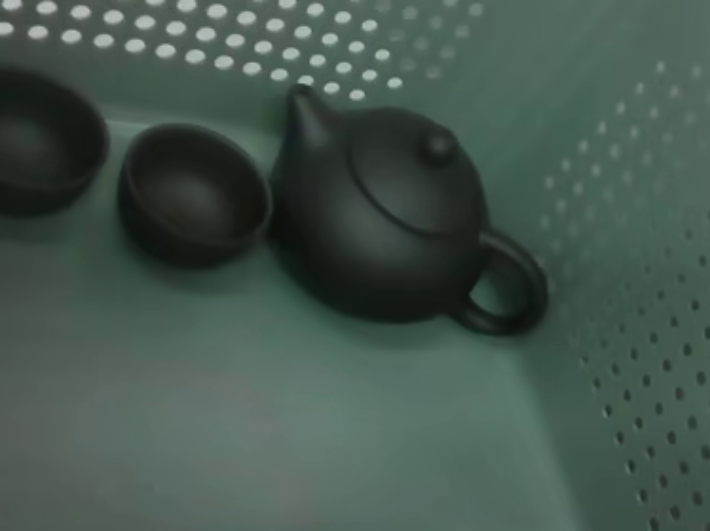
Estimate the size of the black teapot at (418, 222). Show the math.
Actual span ≈ 8.7 cm
Opposite edges: (274, 186), (524, 249)
Span in pixels = √((524 − 274)² + (249 − 186)²) = 258 px
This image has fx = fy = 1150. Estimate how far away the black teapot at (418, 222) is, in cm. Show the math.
Depth = focal length × actual span / span in pixels = 1150 × 8.7 / 258 = 38.8 cm
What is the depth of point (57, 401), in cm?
31.4
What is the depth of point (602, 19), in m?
0.38
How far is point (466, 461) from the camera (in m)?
0.37
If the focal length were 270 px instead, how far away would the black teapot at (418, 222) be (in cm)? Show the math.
Depth = focal length × actual span / span in pixels = 270 × 8.7 / 258 = 9.1 cm
